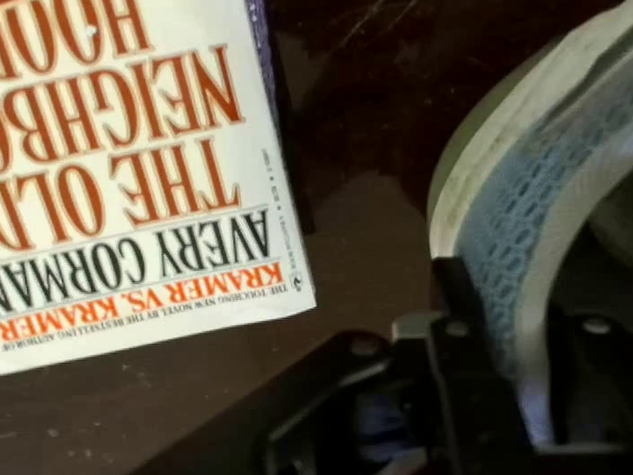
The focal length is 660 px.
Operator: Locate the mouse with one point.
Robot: not found
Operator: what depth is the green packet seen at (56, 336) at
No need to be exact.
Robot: not in the image
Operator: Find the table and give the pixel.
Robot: (359, 260)
